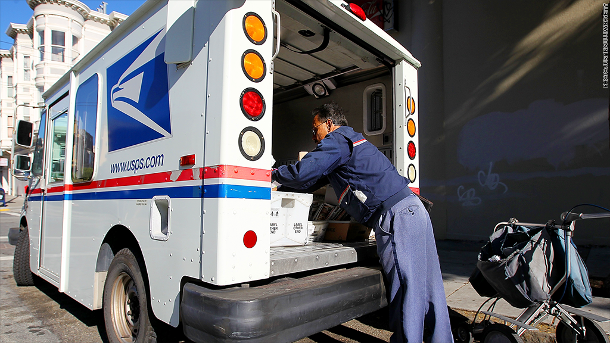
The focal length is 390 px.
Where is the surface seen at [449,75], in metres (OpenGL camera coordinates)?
(3.00, 2.00, -8.02)

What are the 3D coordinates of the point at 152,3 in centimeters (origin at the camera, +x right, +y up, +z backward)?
(-102, 112, -259)

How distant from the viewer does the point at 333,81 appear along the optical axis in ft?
14.4

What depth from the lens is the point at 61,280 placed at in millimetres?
3578

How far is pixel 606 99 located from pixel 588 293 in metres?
5.09

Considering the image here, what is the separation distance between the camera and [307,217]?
304 centimetres

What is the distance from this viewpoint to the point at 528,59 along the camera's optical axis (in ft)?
22.6

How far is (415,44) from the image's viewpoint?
8.45 meters

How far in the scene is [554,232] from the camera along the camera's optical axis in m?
2.55

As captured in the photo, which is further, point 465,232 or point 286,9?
point 465,232

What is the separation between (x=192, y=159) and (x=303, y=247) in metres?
1.18

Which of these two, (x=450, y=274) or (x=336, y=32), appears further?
(x=450, y=274)

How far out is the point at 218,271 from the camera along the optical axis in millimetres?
1880

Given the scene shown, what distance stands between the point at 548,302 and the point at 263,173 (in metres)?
2.12

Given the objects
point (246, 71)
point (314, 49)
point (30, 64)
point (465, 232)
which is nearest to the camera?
point (246, 71)

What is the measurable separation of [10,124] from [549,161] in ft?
137

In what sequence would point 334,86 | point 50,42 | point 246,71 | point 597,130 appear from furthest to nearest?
point 50,42
point 597,130
point 334,86
point 246,71

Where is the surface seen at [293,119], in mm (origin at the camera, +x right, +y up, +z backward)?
(-142, 671, -4965)

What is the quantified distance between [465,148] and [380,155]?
572 centimetres

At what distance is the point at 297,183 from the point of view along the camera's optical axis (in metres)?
2.49

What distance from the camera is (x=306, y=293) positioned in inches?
79.3

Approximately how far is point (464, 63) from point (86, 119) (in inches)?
274

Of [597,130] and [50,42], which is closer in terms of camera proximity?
[597,130]
